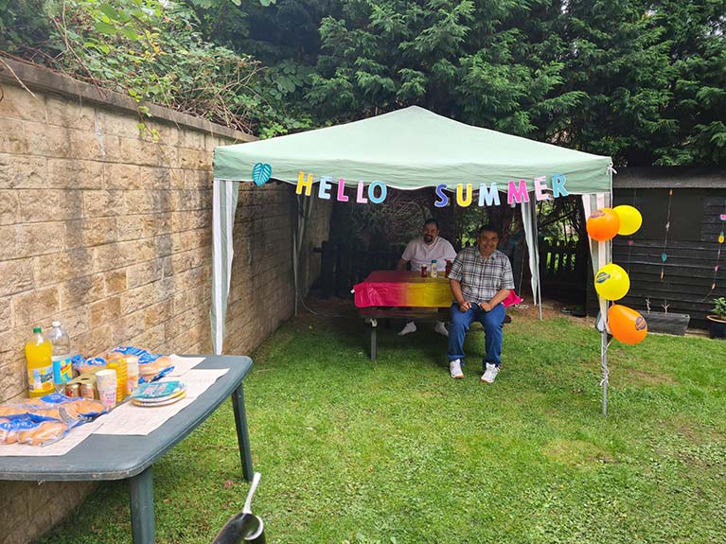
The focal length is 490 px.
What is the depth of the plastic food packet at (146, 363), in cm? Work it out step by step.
Edge pixels: (112, 351), (173, 368)
Actual size ≈ 30.4 cm
Size in the image = √((173 − 112)² + (368 − 351)²) = 63 px
Distance = focal length × actual size ÷ size in the image = 490 × 30.4 ÷ 63 = 236.4 cm
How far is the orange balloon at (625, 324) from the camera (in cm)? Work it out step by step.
Edge pixels: (627, 306), (627, 344)
Actual size ≈ 26.5 cm
Size in the image = 344 − 306 = 38 px
Distance = focal length × actual size ÷ size in the image = 490 × 26.5 ÷ 38 = 341.7 cm
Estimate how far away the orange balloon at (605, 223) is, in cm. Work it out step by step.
Edge pixels: (602, 208), (602, 242)
Actual size ≈ 23.9 cm
Size in the image = 242 − 208 = 34 px
Distance = focal length × actual size ÷ size in the image = 490 × 23.9 ÷ 34 = 344.4 cm
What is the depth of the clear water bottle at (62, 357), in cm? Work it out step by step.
Edge pixels: (55, 321), (63, 393)
Actual size ≈ 32.2 cm
Size in the image = √((63 − 55)² + (393 − 321)²) = 72 px
Distance = focal length × actual size ÷ size in the image = 490 × 32.2 ÷ 72 = 219.1 cm
